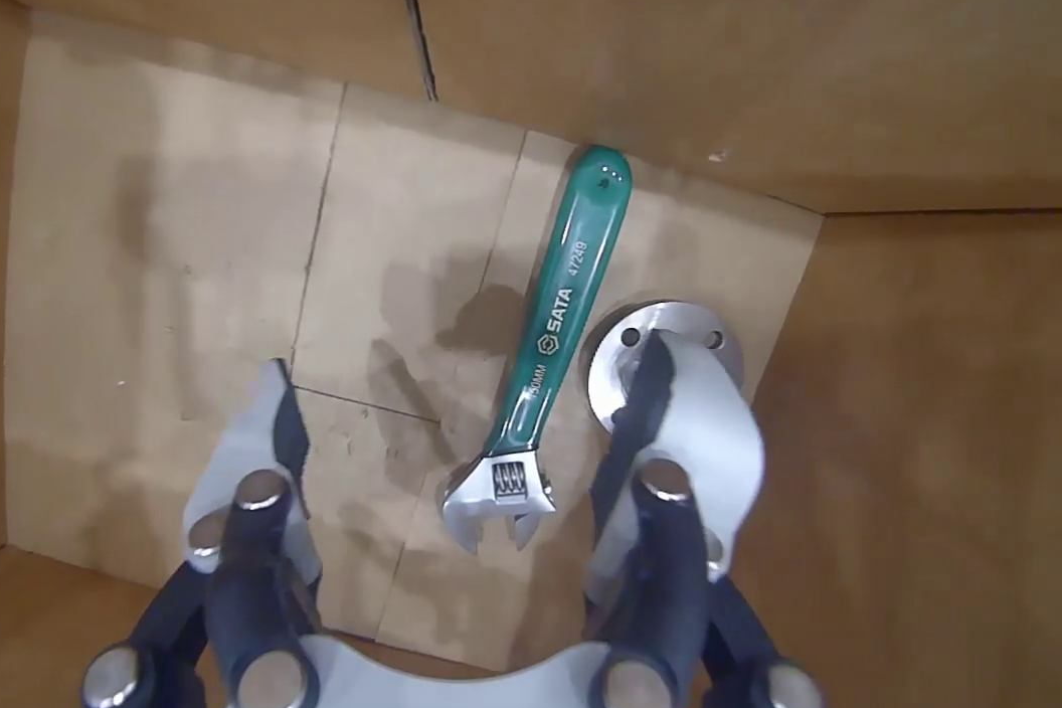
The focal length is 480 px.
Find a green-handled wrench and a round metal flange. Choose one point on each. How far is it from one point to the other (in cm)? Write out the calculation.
Green-handled wrench: at (557, 321), depth ~ 16.6 cm
Round metal flange: at (612, 342), depth ~ 16.9 cm
Difference across the image ~ 2.1 cm
Depth difference = 16.9 - 16.6 = 0.3 cm
Distance = sqrt(difference across the image**2 + depth difference**2) = sqrt(2.1**2 + 0.3**2) = 2.1 cm
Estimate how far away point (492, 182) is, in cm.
16.6
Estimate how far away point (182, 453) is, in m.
0.193
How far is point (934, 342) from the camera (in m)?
0.113
